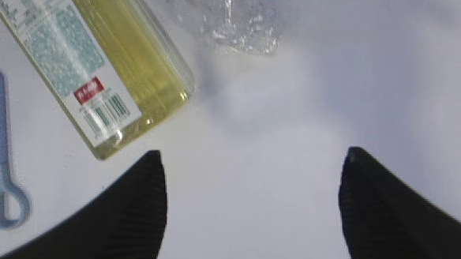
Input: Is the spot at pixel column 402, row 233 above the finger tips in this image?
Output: no
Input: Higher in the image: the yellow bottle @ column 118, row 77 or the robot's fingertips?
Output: the yellow bottle @ column 118, row 77
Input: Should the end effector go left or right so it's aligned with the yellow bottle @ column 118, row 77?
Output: left
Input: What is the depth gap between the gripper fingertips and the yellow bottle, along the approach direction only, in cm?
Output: 10.4
